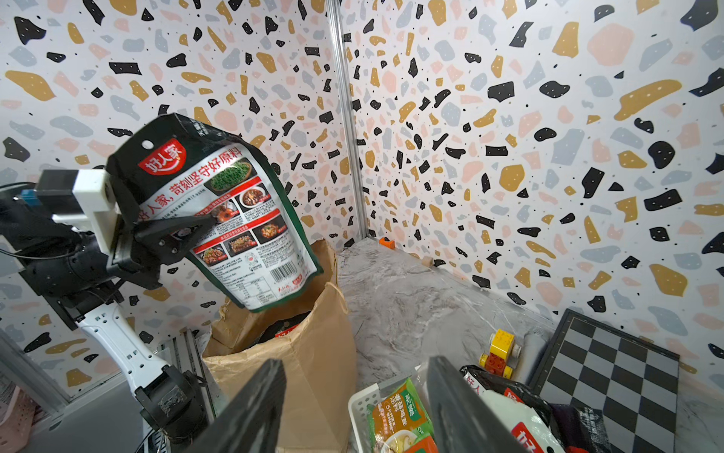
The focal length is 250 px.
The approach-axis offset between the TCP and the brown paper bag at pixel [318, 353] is 0.207 m.
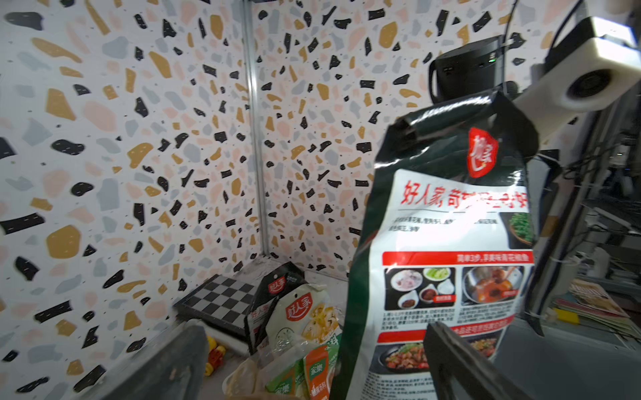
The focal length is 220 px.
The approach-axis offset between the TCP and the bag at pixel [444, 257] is 0.042 m.
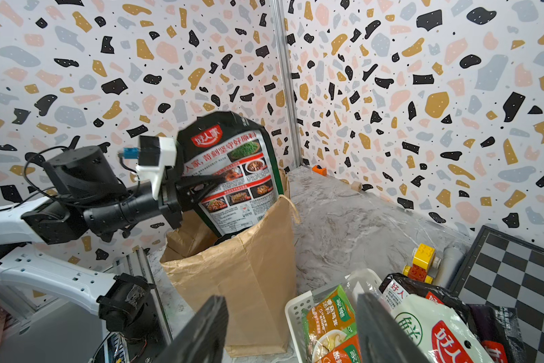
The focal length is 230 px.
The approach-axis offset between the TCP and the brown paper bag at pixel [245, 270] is 0.193 m.
